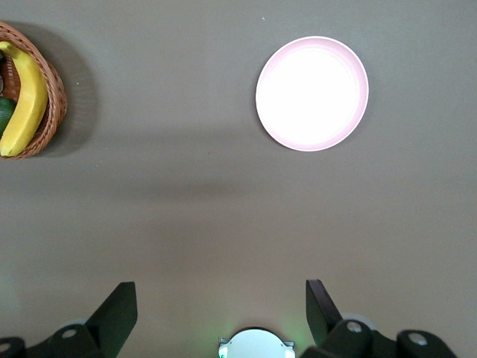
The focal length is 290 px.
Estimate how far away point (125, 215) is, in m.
0.633
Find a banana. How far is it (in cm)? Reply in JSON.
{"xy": [22, 97], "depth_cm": 51.7}
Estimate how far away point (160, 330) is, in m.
0.720
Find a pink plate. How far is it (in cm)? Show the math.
Location: (311, 94)
Opposite edges: (285, 146), (338, 41)
Size in the image = √((338 - 285)² + (146 - 41)²) = 118 px
Actual size ≈ 19.9 cm
Distance from the camera = focal length × actual size / size in the image = 290 × 19.9 / 118 = 48.9 cm
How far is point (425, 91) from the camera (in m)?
0.512
